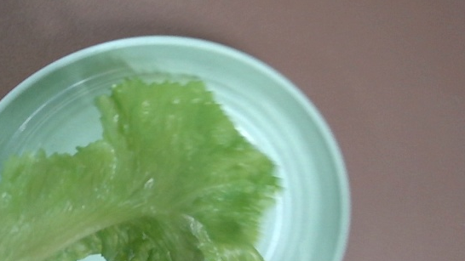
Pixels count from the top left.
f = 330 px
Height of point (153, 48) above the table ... 3.1cm
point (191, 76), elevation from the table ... 1.9cm
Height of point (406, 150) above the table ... 0.0cm
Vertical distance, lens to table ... 17.8cm
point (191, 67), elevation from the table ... 2.2cm
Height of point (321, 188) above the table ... 2.0cm
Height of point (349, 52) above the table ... 0.0cm
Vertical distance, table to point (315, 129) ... 2.7cm
